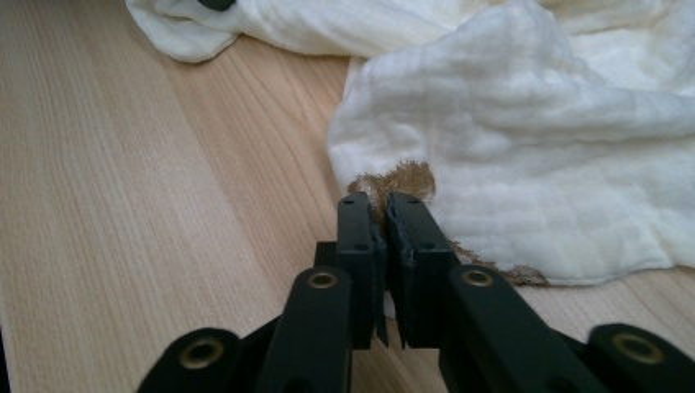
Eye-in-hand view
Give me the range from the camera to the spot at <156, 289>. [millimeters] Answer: Approximately 116 millimeters.
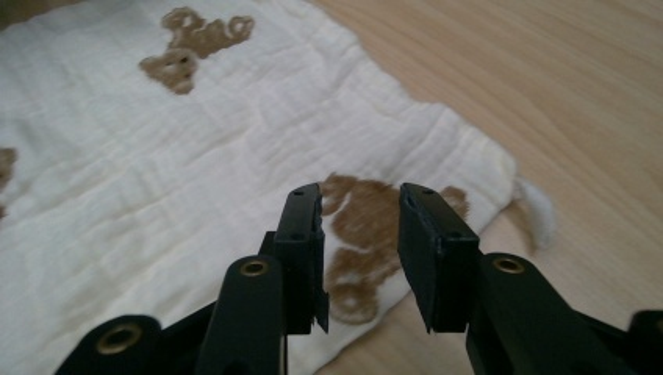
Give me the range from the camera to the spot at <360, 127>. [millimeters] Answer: Approximately 177 millimeters.
